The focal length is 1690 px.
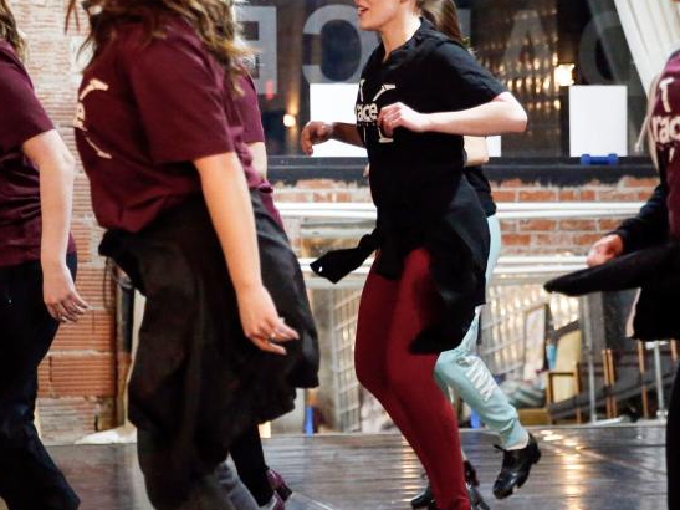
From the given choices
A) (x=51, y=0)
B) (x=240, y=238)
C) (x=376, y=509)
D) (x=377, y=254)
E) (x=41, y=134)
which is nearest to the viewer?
(x=240, y=238)

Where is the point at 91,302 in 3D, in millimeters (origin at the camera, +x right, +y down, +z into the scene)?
(-1150, 222, 7902)

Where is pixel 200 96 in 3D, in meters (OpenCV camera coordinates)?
(-0.22, -0.25, 2.68)

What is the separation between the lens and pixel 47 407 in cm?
784

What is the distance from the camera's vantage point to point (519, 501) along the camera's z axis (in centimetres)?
543

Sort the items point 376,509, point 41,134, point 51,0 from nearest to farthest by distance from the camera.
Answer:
point 41,134, point 376,509, point 51,0

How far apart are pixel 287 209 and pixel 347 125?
3343mm

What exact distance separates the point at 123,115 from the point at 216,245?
0.26m

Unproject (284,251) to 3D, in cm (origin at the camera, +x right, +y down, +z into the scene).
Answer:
(-9, -1, 283)

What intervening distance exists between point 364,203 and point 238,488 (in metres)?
5.31

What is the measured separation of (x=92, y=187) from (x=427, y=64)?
160cm

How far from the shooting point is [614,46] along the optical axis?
8.63 meters

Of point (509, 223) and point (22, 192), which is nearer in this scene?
point (22, 192)

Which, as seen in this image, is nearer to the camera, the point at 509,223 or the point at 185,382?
the point at 185,382

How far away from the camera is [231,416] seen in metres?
2.76

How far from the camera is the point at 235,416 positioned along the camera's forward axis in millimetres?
2761

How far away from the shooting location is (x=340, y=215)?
788 cm

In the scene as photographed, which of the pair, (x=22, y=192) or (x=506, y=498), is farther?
(x=506, y=498)

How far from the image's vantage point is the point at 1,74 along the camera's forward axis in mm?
3668

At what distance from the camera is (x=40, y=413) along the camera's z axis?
7806 mm

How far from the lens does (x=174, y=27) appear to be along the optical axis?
2.72 metres

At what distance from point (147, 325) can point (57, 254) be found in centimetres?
80

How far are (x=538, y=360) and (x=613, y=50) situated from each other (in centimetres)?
168
